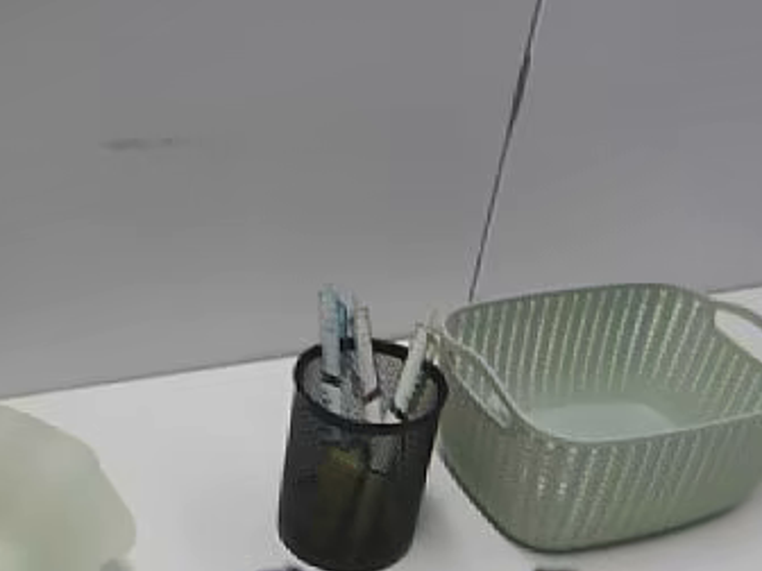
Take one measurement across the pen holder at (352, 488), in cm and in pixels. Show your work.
Physical size ≈ 7.2 cm
Edge pixels: (287, 454), (424, 473)
Apparent size = √((424 - 287)² + (473 - 454)²) = 138 px
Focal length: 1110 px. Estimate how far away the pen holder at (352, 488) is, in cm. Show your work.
Distance = focal length × physical size / apparent size = 1110 × 7.2 / 138 = 57.9 cm
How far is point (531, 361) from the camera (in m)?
0.723
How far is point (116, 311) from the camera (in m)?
0.684
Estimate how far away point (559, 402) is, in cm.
74.8
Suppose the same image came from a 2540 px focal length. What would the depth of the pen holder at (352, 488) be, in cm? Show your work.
Distance = focal length × physical size / apparent size = 2540 × 7.2 / 138 = 132.5 cm
